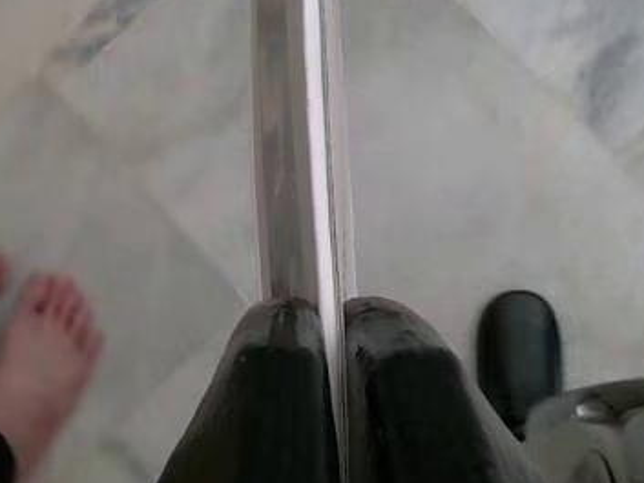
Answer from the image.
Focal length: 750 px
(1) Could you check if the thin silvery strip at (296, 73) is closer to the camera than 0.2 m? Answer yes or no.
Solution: yes
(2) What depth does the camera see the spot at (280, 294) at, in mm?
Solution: approximately 111 mm
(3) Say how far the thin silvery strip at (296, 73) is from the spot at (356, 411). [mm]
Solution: approximately 48 mm
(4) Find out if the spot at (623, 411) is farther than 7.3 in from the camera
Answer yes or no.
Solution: yes
